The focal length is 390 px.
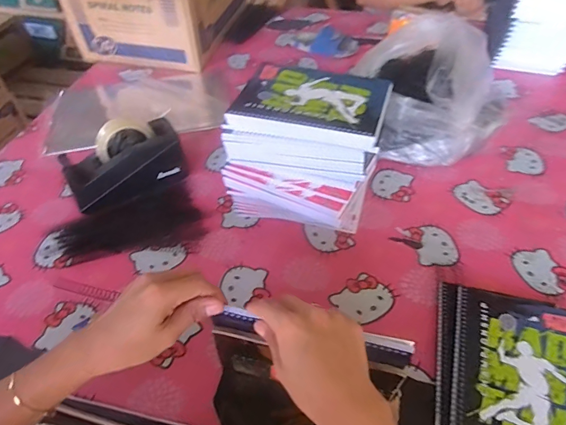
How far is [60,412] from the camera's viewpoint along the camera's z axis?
18.16 inches

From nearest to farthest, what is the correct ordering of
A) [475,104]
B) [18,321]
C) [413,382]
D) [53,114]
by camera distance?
1. [413,382]
2. [18,321]
3. [475,104]
4. [53,114]

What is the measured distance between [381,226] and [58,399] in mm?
502

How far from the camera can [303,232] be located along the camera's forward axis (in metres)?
0.651

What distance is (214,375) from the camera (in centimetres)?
48.1

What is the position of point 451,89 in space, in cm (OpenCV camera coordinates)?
(27.2, -19.8, 65.8)

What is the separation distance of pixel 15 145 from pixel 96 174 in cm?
32.4

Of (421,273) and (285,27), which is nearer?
(421,273)

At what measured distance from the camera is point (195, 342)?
1.697 ft

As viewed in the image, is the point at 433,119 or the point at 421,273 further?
the point at 433,119

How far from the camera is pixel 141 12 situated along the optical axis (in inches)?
36.60

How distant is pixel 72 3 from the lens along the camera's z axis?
0.966 meters

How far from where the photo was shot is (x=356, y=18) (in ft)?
4.003

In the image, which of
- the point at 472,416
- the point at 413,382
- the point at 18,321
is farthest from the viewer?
the point at 18,321

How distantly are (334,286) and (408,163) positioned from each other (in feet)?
0.976

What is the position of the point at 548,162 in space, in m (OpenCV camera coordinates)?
(0.496, -0.091, 0.760)

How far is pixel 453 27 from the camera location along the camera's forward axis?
701 mm

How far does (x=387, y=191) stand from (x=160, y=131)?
417 mm

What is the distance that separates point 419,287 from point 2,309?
2.017 feet

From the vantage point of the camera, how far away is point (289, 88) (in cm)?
57.1

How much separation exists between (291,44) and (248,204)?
0.609 metres

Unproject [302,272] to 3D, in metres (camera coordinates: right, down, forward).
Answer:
(0.029, 0.092, 0.595)

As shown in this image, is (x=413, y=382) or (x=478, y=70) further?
(x=478, y=70)
